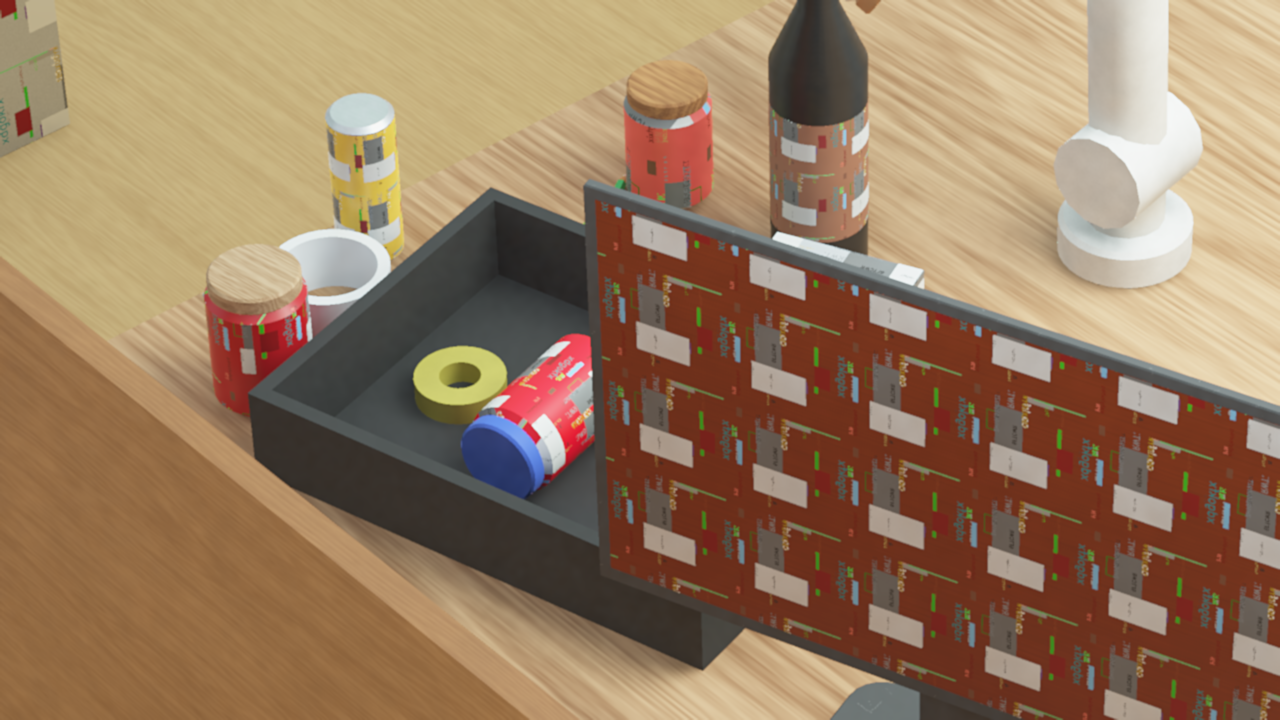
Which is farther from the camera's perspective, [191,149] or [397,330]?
[191,149]

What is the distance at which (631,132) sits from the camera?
12.105 ft

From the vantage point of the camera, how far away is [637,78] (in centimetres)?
368.8

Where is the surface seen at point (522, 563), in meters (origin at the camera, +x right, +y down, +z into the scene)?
(-0.084, 0.145, 3.360)

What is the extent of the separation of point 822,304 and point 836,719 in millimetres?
393

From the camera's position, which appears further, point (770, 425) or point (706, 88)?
point (706, 88)

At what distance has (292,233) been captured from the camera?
4.884 meters

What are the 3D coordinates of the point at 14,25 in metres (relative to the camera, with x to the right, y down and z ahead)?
(-0.652, -0.349, 4.921)

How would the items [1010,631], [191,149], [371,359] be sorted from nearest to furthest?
1. [1010,631]
2. [371,359]
3. [191,149]

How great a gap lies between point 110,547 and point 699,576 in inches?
19.02

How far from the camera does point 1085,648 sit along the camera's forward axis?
3028mm

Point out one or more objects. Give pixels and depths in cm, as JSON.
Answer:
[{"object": "jar", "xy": [535, 422], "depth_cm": 341.4}]

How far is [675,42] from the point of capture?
5134 millimetres

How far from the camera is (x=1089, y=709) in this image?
3058mm

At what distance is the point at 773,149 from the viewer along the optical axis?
3.595m

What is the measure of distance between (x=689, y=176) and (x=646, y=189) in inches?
1.44

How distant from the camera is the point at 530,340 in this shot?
3.598 m

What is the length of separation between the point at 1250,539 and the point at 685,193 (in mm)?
913
